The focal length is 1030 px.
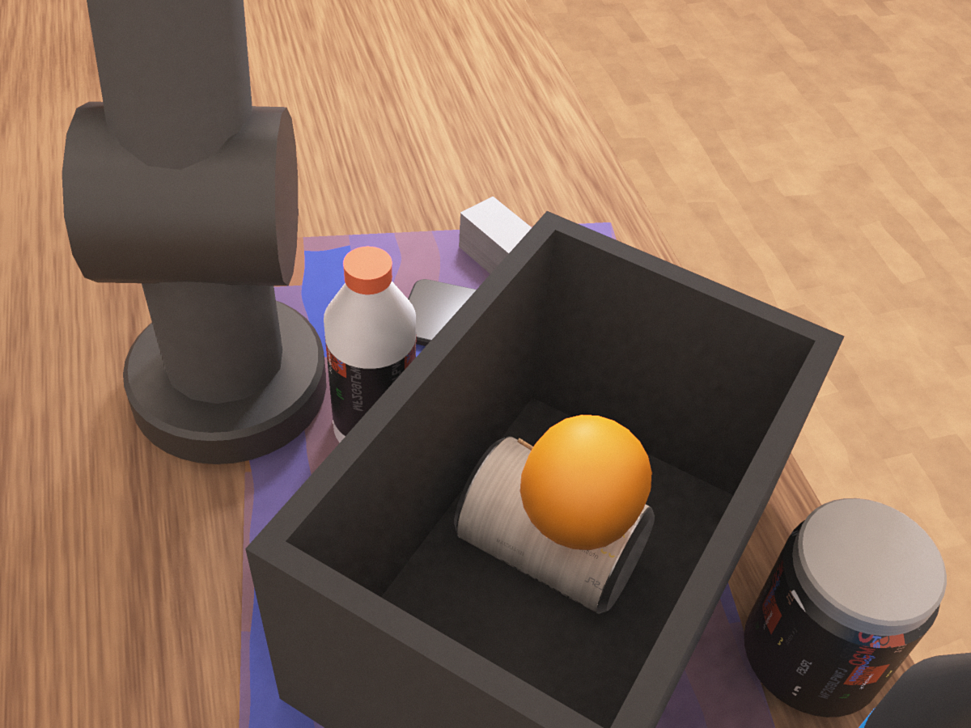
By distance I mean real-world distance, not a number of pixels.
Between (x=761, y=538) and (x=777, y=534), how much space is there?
0.012 meters

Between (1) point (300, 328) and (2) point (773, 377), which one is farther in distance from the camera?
(1) point (300, 328)

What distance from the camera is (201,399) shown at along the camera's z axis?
71.7 centimetres

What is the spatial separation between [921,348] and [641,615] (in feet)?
4.897

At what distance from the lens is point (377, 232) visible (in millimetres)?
900

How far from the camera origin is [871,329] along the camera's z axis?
197.7 centimetres

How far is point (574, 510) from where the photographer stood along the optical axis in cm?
55.6

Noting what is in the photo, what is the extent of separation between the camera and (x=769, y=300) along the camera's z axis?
2015 millimetres

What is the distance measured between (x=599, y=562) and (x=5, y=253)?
1.867 ft

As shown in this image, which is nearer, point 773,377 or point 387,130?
point 773,377

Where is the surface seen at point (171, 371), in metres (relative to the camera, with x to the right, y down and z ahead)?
(-0.217, 0.005, 0.710)

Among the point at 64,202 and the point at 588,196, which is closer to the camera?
the point at 64,202

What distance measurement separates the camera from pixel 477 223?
854mm

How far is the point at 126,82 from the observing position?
556 millimetres

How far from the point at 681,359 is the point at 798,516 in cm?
15.5

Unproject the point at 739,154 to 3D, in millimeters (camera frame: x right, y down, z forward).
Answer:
(574, -473, 2326)

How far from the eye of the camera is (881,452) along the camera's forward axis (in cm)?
177.8
